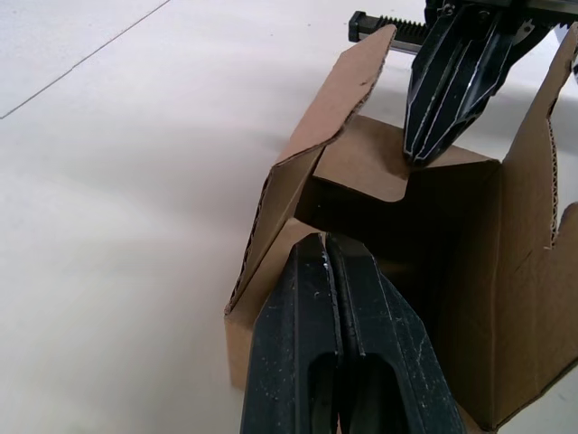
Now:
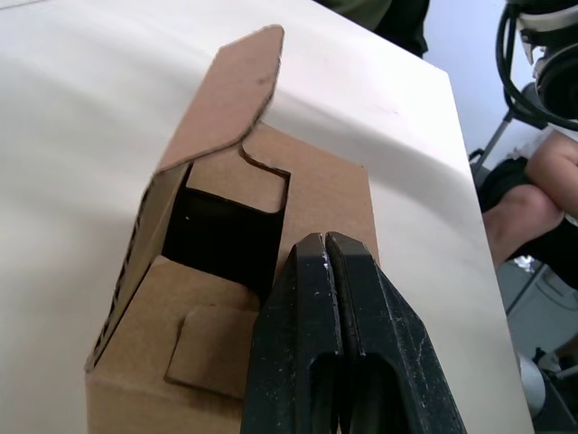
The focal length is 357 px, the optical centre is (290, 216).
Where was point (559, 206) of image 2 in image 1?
out of view
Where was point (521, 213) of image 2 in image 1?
out of view
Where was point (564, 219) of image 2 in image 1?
out of view
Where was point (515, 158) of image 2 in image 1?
out of view
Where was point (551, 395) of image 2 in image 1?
out of view
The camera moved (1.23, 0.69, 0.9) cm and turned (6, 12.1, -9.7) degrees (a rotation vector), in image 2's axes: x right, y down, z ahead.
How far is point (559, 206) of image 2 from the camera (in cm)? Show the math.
In image 1: out of view, so can't triangulate
Estimated depth ~ 86.5 cm
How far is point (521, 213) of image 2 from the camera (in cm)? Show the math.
In image 1: out of view, so can't triangulate
Estimated depth ~ 88.0 cm
